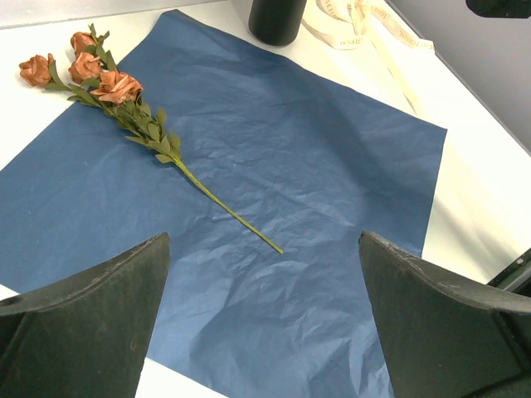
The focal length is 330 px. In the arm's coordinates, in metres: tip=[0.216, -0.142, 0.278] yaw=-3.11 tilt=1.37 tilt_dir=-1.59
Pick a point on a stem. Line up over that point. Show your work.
Stem: pixel (177, 162)
Spot straight below the gripper: (219, 320)
Gap right in the picture ≈ -0.071 m
Gap up in the picture ≈ 0.204 m
Picture right, in the arm's axes = (cos(yaw), sin(yaw)) = (cos(-3.11), sin(-3.11)) = (-1.000, -0.032)
Picture up, in the arm's axes = (-sin(yaw), cos(yaw)) = (0.032, -1.000)
Move = gap right · picture right + gap up · picture up = -0.071 · (-1.000, -0.032) + 0.204 · (0.032, -1.000) = (0.078, -0.202) m
New position = tip + move = (0.216, -0.142) + (0.078, -0.202) = (0.294, -0.344) m
Length of the move = √(0.078² + (-0.202)²) = 0.217 m
Lined up before moving (within 0.02 m)? 0.217 ≥ 0.02, so no
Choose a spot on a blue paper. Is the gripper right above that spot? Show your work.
Blue paper: pixel (319, 163)
Spot straight below the gripper: (219, 320)
Gap right in the picture ≈ 0.146 m
Gap up in the picture ≈ 0.243 m
Picture right, in the arm's axes = (cos(yaw), sin(yaw)) = (cos(-3.11), sin(-3.11)) = (-1.000, -0.032)
Picture up, in the arm's axes = (-sin(yaw), cos(yaw)) = (0.032, -1.000)
Move = gap right · picture right + gap up · picture up = 0.146 · (-1.000, -0.032) + 0.243 · (0.032, -1.000) = (-0.138, -0.248) m
New position = tip + move = (0.216, -0.142) + (-0.138, -0.248) = (0.078, -0.390) m
Length of the move = √((-0.138)² + (-0.248)²) = 0.284 m
Lined up (within 0.02 m)? 0.284 ≥ 0.02, so no
